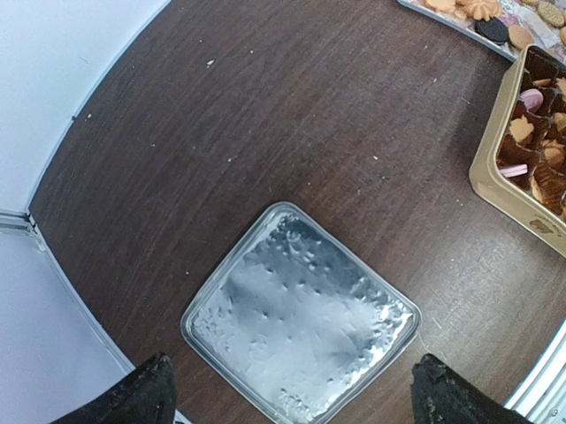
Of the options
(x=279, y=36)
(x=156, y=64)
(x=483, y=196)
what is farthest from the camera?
(x=156, y=64)

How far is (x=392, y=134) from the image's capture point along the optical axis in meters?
0.28

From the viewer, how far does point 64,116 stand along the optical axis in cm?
37.6

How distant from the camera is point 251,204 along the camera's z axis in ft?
0.99

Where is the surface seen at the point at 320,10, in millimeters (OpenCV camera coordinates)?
(38, -270, 315)

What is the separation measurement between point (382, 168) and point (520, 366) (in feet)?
0.88

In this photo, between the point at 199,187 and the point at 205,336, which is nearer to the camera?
the point at 205,336

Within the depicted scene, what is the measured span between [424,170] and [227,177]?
0.20m

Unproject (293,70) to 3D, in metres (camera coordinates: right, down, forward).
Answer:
(0.002, -0.173, 0.311)

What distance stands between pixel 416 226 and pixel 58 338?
18.28 inches

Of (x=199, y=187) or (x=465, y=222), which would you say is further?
(x=199, y=187)

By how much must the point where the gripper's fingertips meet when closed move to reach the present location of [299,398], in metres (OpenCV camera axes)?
(0.007, 0.129, 0.176)

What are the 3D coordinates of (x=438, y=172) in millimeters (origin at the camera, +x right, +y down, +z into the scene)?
(147, -49, 271)

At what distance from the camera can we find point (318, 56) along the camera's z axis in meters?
0.31

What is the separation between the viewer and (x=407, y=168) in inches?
10.90

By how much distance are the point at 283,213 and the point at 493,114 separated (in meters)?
0.25

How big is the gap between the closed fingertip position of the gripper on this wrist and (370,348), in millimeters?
199

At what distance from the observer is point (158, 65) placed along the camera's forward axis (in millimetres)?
351

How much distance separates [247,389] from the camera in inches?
11.01

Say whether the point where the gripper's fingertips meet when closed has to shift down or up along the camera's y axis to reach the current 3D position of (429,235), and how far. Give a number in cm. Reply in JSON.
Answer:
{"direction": "up", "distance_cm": 3.9}

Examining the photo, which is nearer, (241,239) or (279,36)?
(241,239)

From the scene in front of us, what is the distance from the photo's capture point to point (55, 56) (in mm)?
299

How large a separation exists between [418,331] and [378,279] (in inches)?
2.59

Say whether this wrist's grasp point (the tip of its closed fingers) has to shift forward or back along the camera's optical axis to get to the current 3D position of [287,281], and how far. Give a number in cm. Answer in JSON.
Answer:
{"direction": "forward", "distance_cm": 19.2}

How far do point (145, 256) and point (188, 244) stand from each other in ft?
0.20

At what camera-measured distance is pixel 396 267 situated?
0.27m

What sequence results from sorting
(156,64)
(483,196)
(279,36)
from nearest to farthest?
(483,196)
(279,36)
(156,64)
